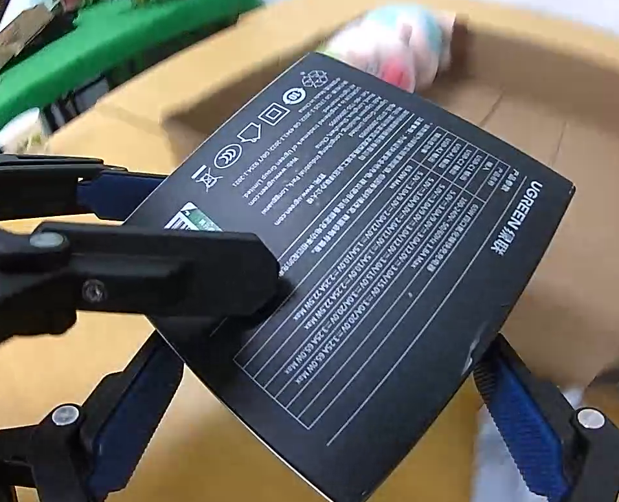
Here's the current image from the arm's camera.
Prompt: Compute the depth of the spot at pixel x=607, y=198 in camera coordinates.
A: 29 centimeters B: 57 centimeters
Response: A

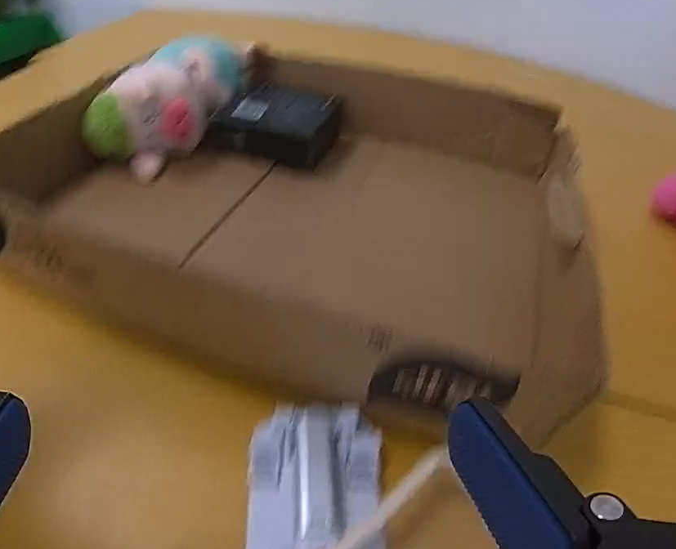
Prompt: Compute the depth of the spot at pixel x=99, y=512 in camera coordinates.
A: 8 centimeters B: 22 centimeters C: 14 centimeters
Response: B

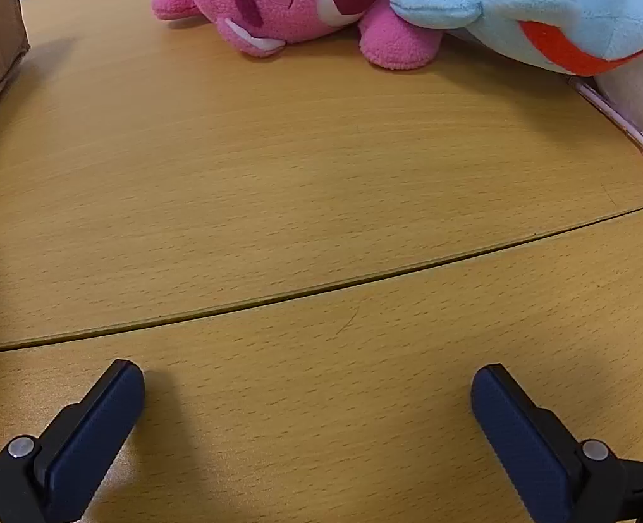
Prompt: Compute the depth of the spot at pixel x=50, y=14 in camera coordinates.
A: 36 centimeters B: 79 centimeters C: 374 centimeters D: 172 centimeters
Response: A

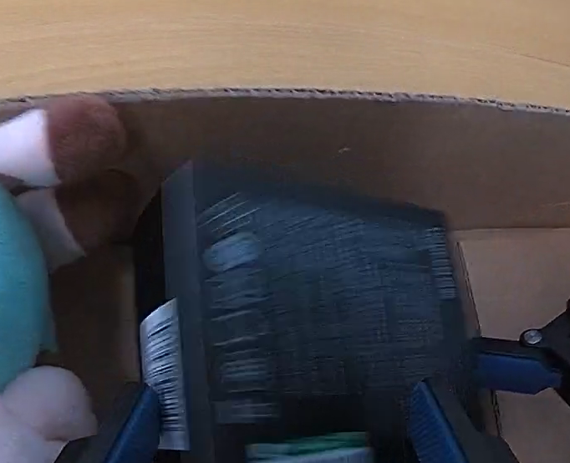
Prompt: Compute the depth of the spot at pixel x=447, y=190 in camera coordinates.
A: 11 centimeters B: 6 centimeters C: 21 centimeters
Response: C

